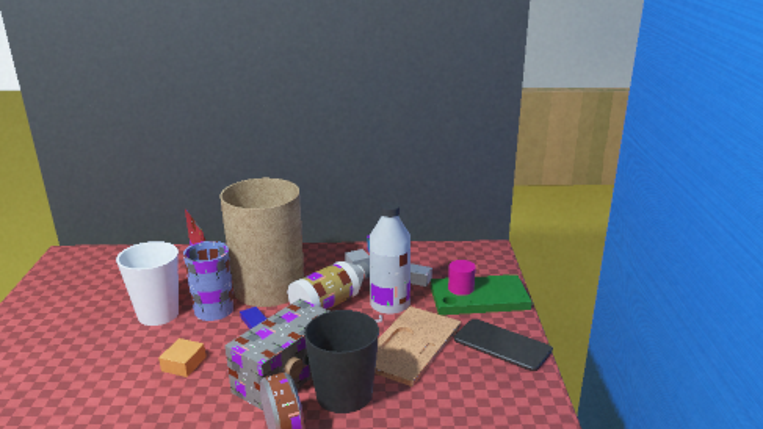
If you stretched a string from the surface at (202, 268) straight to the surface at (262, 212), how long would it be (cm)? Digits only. 12.7
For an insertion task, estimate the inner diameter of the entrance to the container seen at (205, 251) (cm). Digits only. 6.3
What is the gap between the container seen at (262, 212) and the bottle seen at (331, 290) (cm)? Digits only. 2.0
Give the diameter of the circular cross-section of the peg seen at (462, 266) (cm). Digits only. 4.4
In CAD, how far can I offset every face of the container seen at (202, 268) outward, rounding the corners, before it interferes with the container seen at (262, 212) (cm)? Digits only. 0.9
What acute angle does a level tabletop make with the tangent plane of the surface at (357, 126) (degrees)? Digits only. 90
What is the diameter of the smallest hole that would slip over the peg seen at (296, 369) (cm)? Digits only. 2.7
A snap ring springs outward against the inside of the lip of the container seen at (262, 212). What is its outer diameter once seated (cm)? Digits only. 12.2
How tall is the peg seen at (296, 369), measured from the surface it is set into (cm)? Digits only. 1.0
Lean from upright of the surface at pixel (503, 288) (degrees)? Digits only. 90
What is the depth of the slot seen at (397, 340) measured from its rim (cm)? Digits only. 0.8
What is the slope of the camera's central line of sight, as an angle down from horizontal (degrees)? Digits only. 25
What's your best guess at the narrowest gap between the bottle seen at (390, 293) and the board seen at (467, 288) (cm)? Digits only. 4.2
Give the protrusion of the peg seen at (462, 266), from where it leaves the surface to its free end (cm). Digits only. 4.4
